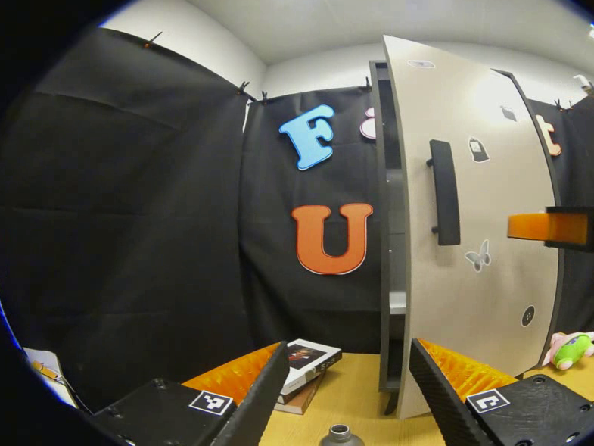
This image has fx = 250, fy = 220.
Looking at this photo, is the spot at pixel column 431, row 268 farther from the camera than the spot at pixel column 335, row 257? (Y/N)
N
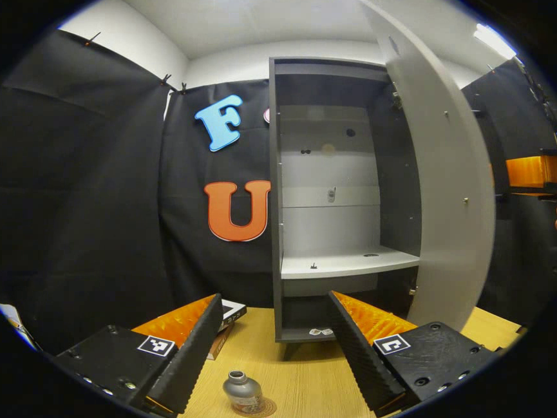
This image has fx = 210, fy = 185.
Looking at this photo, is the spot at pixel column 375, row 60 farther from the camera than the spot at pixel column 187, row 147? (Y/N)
Y
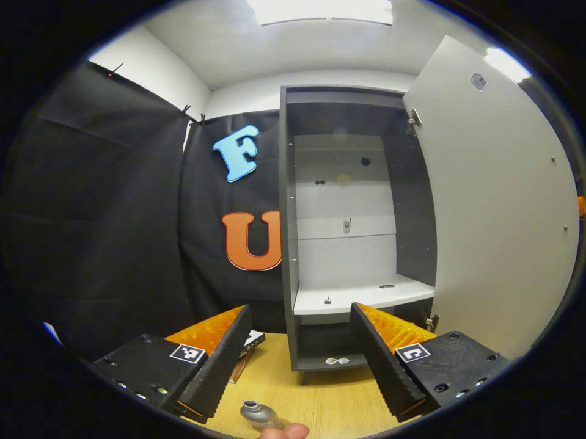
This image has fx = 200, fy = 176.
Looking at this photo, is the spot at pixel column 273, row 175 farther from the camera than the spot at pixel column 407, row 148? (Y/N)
Y
